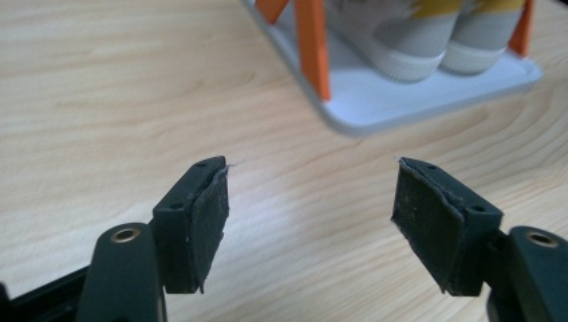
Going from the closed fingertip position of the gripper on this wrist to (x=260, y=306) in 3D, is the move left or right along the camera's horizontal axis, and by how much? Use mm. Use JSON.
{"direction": "left", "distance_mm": 21}

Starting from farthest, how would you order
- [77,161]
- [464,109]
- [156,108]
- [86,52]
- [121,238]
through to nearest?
[464,109] → [86,52] → [156,108] → [77,161] → [121,238]

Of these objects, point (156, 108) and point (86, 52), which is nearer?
point (156, 108)

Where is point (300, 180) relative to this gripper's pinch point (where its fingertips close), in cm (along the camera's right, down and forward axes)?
(0.1, 0.5, 7.2)

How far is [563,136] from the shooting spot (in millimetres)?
247

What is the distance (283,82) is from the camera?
0.24m

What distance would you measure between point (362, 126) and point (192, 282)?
0.550 ft

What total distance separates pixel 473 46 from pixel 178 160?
25.2 cm

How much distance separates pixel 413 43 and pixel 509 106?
119mm

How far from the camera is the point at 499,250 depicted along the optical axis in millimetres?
64

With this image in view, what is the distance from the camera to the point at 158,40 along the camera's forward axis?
0.25 m

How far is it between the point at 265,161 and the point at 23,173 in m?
0.14

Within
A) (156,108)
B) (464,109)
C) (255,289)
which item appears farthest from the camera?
(464,109)

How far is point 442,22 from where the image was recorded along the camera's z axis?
21.9cm

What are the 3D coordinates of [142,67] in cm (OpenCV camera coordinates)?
(-11.2, -7.4, 22.9)

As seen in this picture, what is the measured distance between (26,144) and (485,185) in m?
0.30

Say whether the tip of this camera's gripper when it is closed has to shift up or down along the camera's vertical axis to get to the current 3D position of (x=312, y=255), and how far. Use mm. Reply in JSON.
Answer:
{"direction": "down", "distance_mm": 44}

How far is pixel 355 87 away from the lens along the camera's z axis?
0.24 metres

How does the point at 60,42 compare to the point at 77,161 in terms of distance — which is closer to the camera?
the point at 77,161

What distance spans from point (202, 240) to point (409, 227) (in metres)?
0.06

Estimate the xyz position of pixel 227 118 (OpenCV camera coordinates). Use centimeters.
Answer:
(-4.1, -3.0, 20.8)

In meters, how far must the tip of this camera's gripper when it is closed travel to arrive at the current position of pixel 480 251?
0.06

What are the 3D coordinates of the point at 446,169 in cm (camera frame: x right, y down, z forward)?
(11.6, 0.6, 20.7)

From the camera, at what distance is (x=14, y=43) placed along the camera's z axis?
0.739 ft

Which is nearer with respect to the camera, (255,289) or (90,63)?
(255,289)

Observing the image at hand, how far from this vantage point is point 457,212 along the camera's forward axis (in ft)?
0.22

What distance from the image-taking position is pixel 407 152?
0.697ft
